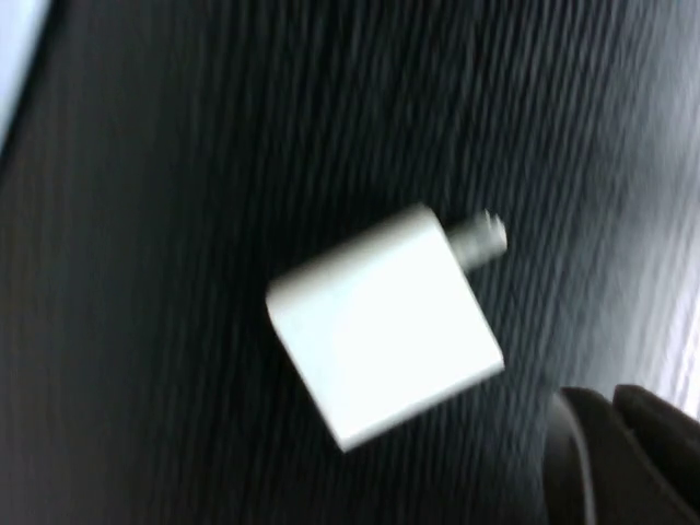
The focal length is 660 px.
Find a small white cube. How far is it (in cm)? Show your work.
Position in the image: (385, 334)
Edge pixels: (298, 371), (467, 283)
Span in the image = sqrt((467 - 298)^2 + (371 - 283)^2) = 191 px
Real span ≈ 5.2 cm
Distance = focal length * real span / span in the image = 660 * 5.2 / 191 = 18.0 cm
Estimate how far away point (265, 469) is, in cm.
21.6
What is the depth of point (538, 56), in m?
0.19
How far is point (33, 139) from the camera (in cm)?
19.5
